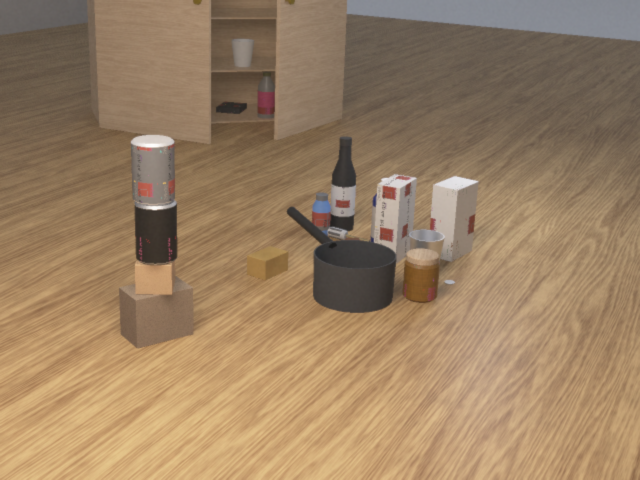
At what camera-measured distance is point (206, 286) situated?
201.3 centimetres

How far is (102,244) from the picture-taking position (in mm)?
2228

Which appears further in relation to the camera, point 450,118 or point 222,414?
point 450,118

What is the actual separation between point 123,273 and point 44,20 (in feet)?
12.905

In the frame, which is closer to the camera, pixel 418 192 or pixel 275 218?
pixel 275 218

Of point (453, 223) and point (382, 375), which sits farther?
point (453, 223)

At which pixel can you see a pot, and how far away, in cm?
(349, 282), 189.0 cm

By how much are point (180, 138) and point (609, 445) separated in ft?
6.700

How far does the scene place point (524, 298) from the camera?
2.016m

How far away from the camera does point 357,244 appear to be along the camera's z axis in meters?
2.038

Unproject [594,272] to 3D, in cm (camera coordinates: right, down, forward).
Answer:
(62.2, 7.4, 217.5)

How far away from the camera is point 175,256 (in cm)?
171.7

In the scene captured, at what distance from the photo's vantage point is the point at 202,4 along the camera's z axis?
3005 mm

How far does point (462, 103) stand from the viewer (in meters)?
3.954

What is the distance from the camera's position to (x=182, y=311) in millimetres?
1761

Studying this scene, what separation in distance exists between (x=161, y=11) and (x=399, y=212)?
1340 mm

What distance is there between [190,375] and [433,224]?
2.597 feet

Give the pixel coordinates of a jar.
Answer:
(421,275)

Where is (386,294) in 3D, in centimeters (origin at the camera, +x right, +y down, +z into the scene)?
(13.4, 11.0, 193.2)
